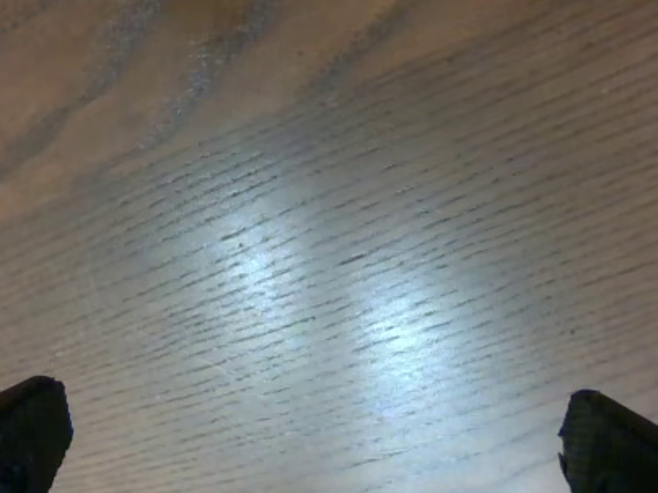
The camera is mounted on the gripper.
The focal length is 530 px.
Prompt: what depth is pixel 474,313 at
Response: Relative to the camera, pixel 474,313 sits at a depth of 17.6 cm.

Prompt: How far is pixel 404,96 from where the picture was taken?
Response: The camera is separated from pixel 404,96 by 14.3 cm.

Prompt: Which is the more distant of pixel 556,288 and pixel 613,410?
Response: Between pixel 556,288 and pixel 613,410, the object deeper in the scene is pixel 556,288.

Prompt: Estimate how far from the lens pixel 650,412 is.
Response: The distance between the lens and pixel 650,412 is 19.1 cm.

Prompt: Range to pixel 613,134?
Response: The estimated depth of pixel 613,134 from the camera is 14.4 cm.

Prompt: Report the point-to-point distance between pixel 437,231 and pixel 650,412.
Response: The distance of pixel 437,231 from pixel 650,412 is about 10.7 cm.

